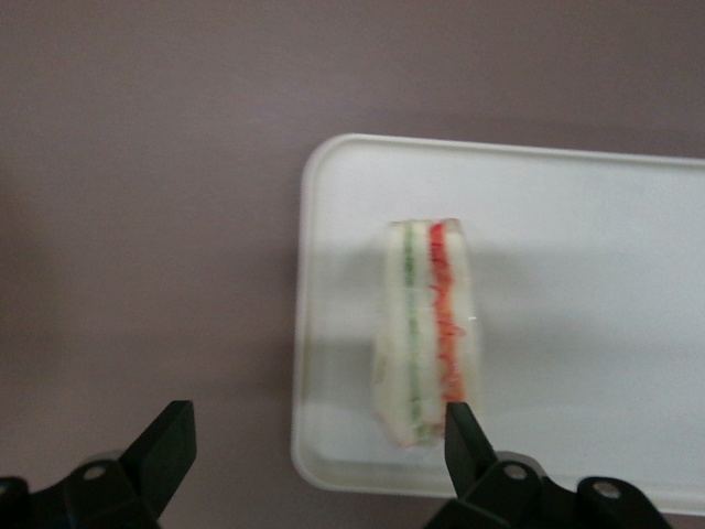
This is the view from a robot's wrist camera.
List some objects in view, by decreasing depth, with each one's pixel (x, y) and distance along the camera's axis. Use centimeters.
- white plastic tray: [588, 268]; 30.6 cm
- wrapped sandwich: [426, 355]; 23.9 cm

